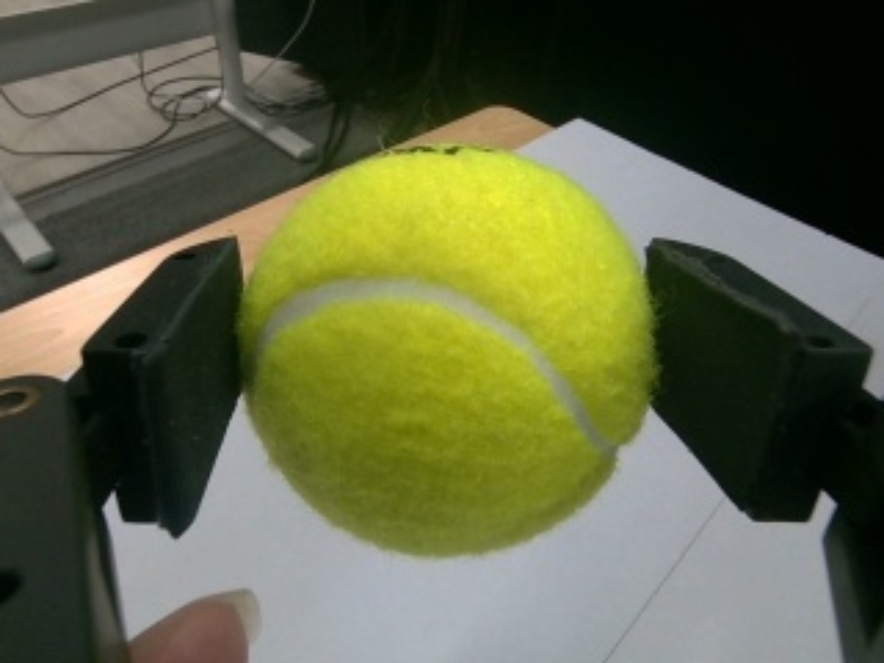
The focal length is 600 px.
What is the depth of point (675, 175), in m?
0.550
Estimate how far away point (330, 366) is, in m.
0.069
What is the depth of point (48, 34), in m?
1.422
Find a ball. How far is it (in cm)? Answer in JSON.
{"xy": [446, 343], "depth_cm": 6.5}
